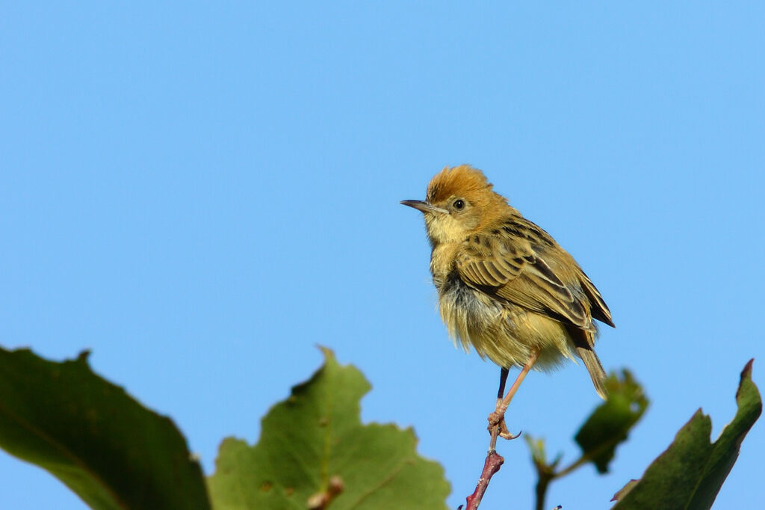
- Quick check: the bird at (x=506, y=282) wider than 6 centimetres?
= No
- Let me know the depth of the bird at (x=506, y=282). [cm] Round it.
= 43
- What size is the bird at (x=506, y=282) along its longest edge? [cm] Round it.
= 9
